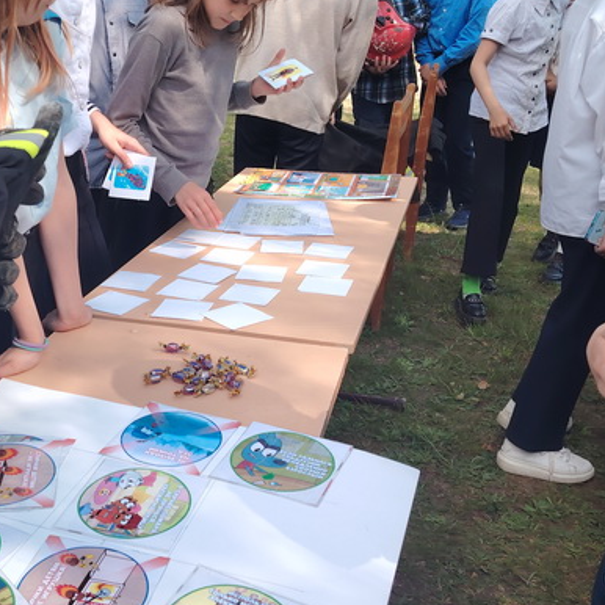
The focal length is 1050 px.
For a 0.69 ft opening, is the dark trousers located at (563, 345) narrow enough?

no

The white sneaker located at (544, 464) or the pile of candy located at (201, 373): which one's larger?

the white sneaker

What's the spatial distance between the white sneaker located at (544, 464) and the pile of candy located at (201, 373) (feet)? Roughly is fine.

approximately 4 ft

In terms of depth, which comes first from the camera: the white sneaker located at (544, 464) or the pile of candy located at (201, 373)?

the pile of candy

